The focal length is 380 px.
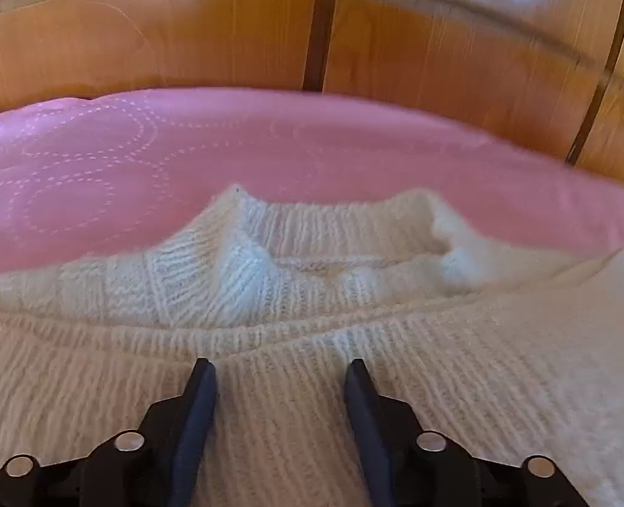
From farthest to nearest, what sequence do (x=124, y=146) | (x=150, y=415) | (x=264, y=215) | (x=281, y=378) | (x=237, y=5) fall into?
1. (x=237, y=5)
2. (x=124, y=146)
3. (x=264, y=215)
4. (x=281, y=378)
5. (x=150, y=415)

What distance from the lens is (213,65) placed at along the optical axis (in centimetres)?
35.8

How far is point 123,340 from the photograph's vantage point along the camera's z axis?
12.8cm

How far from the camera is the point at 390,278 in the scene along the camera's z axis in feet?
0.588

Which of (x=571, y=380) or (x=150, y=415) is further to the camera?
(x=571, y=380)

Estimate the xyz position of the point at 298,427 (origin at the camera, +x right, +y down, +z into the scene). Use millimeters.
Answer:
(-4, 56, 114)

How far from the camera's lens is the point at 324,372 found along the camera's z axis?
132mm

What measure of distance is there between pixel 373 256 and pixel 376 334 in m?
0.052

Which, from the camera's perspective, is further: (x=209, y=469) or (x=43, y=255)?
(x=43, y=255)

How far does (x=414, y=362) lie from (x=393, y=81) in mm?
353

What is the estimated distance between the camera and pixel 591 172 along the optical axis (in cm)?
51.6

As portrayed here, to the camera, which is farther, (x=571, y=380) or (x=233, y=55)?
(x=233, y=55)

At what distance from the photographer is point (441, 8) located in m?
0.339

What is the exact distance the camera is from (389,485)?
68 mm

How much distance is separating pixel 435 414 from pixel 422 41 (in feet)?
1.270

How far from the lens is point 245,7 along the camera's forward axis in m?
0.321

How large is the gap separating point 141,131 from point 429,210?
0.238 m

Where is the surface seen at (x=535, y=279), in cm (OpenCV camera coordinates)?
(13.4, 1.3, 20.2)

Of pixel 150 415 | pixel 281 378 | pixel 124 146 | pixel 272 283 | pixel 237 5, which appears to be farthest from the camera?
pixel 237 5

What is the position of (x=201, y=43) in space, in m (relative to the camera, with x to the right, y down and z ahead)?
(-0.107, -0.216, 0.339)

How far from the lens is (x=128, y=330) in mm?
133

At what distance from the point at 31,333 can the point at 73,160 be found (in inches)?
6.98

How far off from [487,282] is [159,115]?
299 mm
